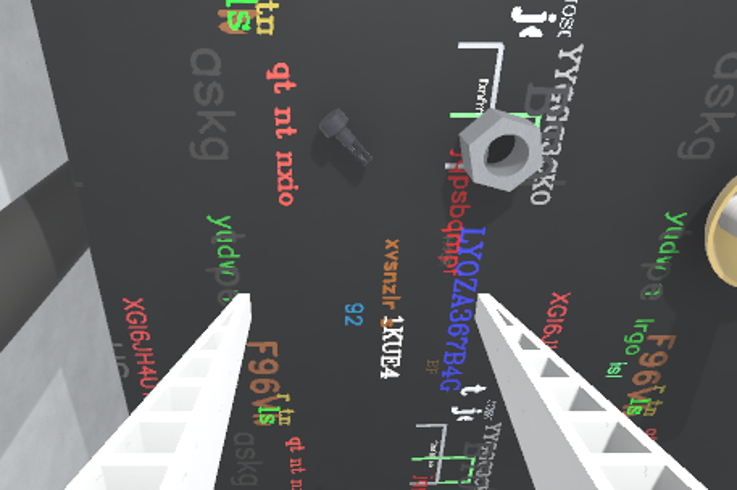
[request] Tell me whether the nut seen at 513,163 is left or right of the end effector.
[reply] right
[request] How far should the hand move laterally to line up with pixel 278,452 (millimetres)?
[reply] left: 57 millimetres
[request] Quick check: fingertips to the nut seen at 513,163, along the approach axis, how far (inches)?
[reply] 4.4 inches
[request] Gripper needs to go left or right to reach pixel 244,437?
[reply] left
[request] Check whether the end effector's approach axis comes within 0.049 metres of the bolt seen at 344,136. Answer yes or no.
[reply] yes
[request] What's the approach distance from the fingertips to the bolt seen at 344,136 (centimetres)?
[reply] 10.6 centimetres
